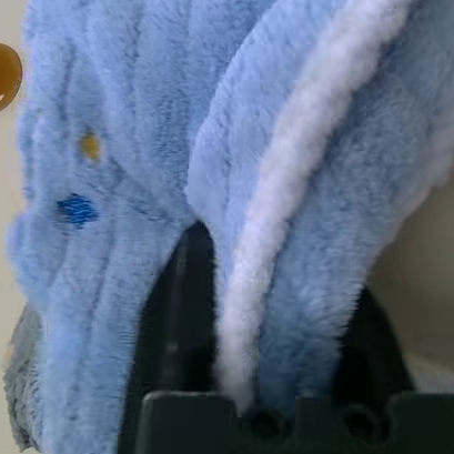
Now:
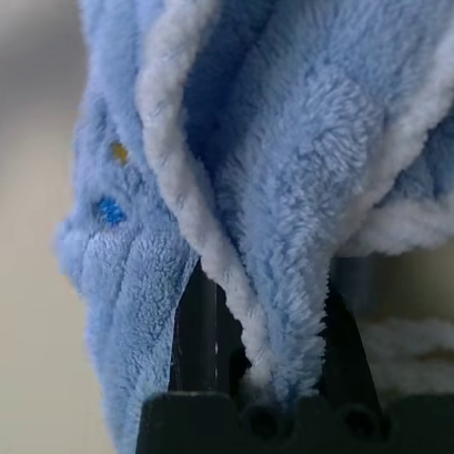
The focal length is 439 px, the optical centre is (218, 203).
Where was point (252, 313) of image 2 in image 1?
moved
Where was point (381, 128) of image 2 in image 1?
moved
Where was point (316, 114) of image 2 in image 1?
moved
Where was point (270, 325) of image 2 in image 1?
moved
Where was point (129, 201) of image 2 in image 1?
moved
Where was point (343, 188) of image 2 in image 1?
moved
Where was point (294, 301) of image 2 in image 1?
moved
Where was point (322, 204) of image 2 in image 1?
moved
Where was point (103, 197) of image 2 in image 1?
moved
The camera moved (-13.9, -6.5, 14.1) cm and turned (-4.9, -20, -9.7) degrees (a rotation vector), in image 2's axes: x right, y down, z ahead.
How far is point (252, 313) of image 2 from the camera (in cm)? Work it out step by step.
Match in image 1: it moved, so can't triangulate
Depth by eye ~ 8.7 cm
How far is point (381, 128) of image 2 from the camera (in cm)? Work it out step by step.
Match in image 1: it moved, so can't triangulate
Depth by eye ~ 8.6 cm
